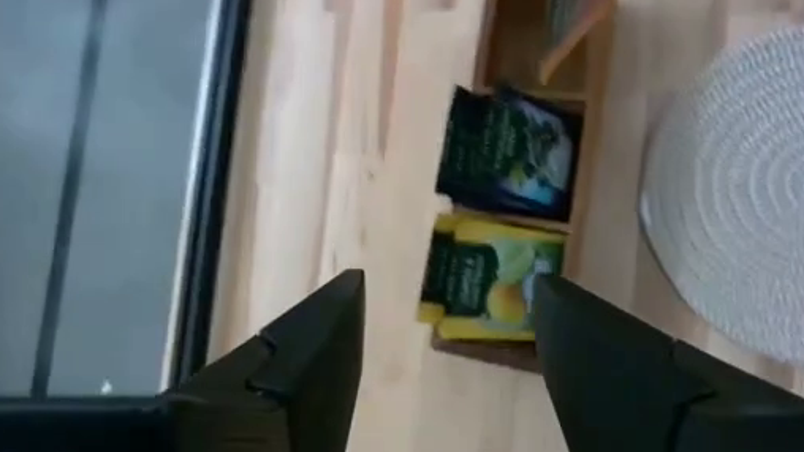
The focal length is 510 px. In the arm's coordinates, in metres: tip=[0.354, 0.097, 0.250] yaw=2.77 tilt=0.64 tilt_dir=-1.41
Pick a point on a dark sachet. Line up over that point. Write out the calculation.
Dark sachet: at (511, 143)
Spot straight below the gripper: (562, 308)
Offset right in the picture ≈ -0.017 m
Offset up in the picture ≈ 0.093 m
Picture right, in the arm's axes = (cos(yaw), sin(yaw)) = (cos(2.77), sin(2.77)) = (-0.932, 0.363)
Picture up, in the arm's axes = (-sin(yaw), cos(yaw)) = (-0.363, -0.932)
Move = offset right * picture right + offset up * picture up = -0.017 * (-0.932, 0.363) + 0.093 * (-0.363, -0.932) = (-0.018, -0.093) m
Target = tip + move = (0.354, 0.097) + (-0.018, -0.093) = (0.336, 0.004) m
Length of the move = sqrt((-0.018)^2 + (-0.093)^2) = 0.095 m
Lined up before the move (within 0.02 m)? 0.095 >= 0.02, so no
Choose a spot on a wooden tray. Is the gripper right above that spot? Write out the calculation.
Wooden tray: at (515, 18)
Spot straight below the gripper: (562, 308)
Offset right in the picture ≈ -0.018 m
Offset up in the picture ≈ 0.198 m
Picture right, in the arm's axes = (cos(yaw), sin(yaw)) = (cos(2.77), sin(2.77)) = (-0.932, 0.363)
Picture up, in the arm's axes = (-sin(yaw), cos(yaw)) = (-0.363, -0.932)
Move = offset right * picture right + offset up * picture up = -0.018 * (-0.932, 0.363) + 0.198 * (-0.363, -0.932) = (-0.055, -0.191) m
Target = tip + move = (0.354, 0.097) + (-0.055, -0.191) = (0.299, -0.094) m
Length of the move = sqrt((-0.055)^2 + (-0.191)^2) = 0.199 m
Lined up (within 0.02 m)? 0.199 >= 0.02, so no
